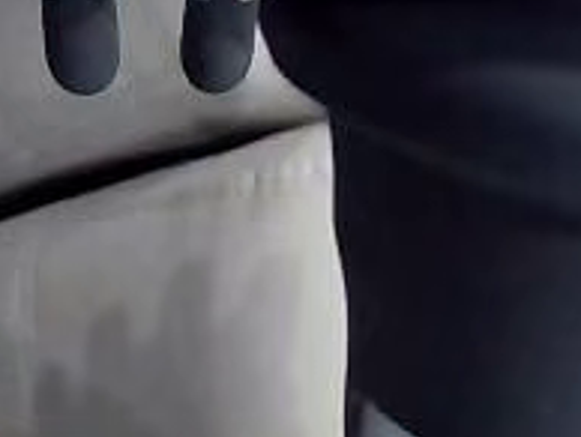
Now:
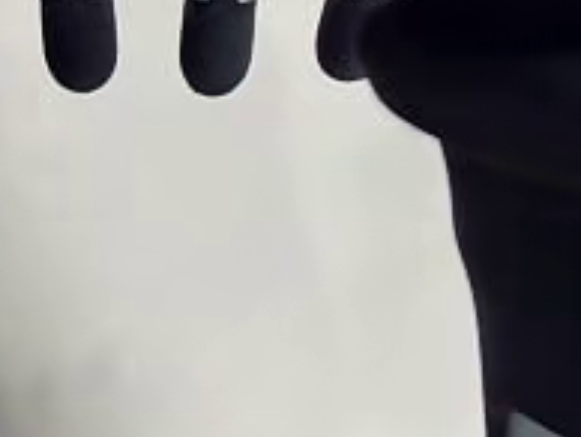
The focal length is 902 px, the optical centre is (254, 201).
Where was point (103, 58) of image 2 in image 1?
on the gripper
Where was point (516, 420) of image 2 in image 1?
on the gripper
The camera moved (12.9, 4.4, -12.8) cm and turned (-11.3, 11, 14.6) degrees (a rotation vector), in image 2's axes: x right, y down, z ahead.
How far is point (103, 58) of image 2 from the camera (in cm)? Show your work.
Same point in image 1: it moves with the camera, so can't triangulate
Depth by eye ≈ 18.4 cm
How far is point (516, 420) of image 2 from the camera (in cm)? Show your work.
Same point in image 1: it moves with the camera, so can't triangulate
Depth by eye ≈ 7.7 cm
